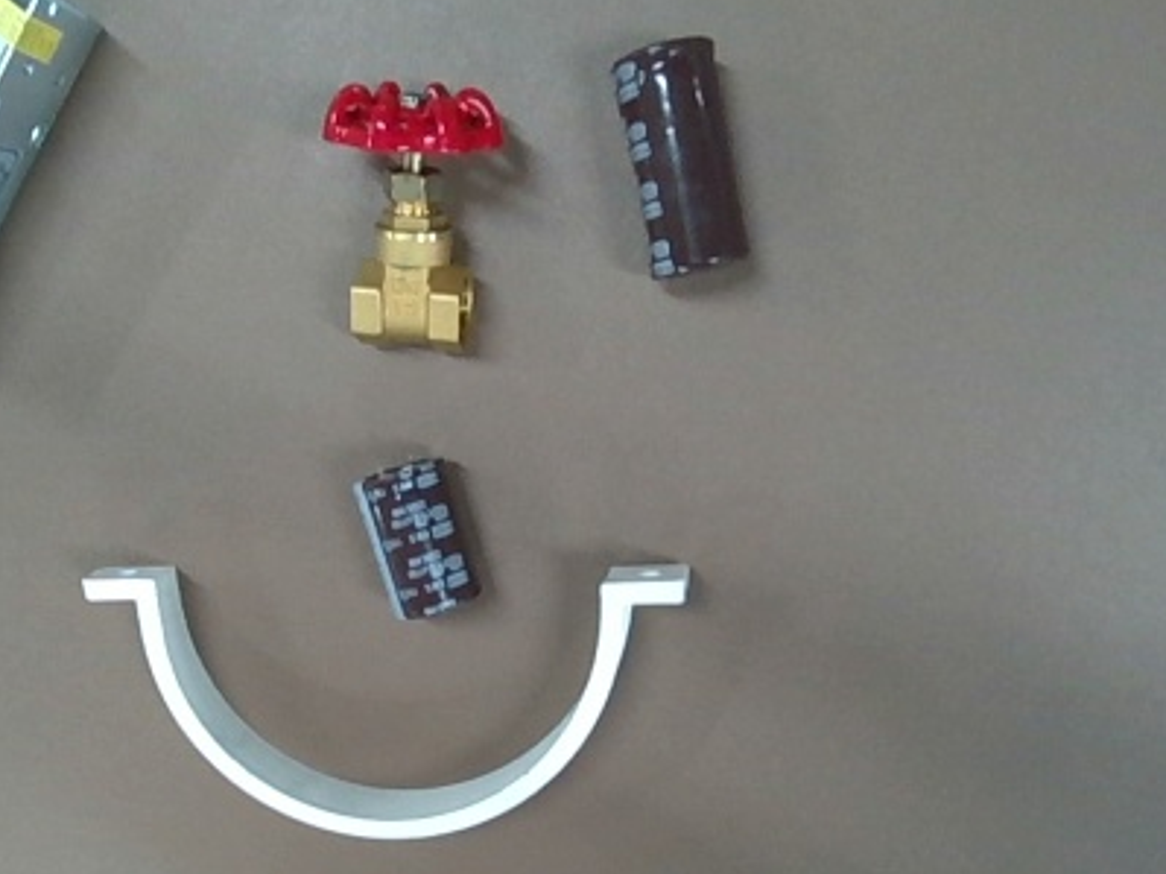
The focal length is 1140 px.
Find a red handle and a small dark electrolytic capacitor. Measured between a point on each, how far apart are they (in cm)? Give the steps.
Red handle: pixel (375, 121), depth ≈ 30.5 cm
Small dark electrolytic capacitor: pixel (667, 86), depth ≈ 31.2 cm
Gap in the image plane ≈ 8.1 cm
Depth gap = 31.2 − 30.5 = 0.7 cm
Distance = √(gap in the image plane² + depth gap²) = √(8.1² + 0.7²) = 8.1 cm
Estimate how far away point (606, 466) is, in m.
0.367
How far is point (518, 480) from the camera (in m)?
0.372
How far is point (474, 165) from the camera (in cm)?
34.9
